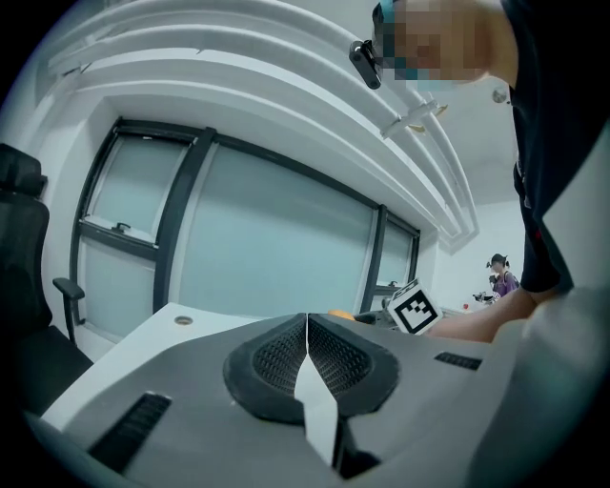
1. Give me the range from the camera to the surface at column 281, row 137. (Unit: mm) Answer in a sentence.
In this image, the depth of the surface at column 281, row 137 is roughly 822mm.
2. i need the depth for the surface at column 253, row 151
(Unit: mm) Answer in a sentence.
The range from the camera to the surface at column 253, row 151 is 931mm.
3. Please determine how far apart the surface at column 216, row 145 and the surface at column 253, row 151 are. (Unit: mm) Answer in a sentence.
The surface at column 216, row 145 and the surface at column 253, row 151 sit about 279mm from each other.
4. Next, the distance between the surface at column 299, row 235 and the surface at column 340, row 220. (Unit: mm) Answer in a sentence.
The segment joining the surface at column 299, row 235 and the surface at column 340, row 220 has a length of 436mm.
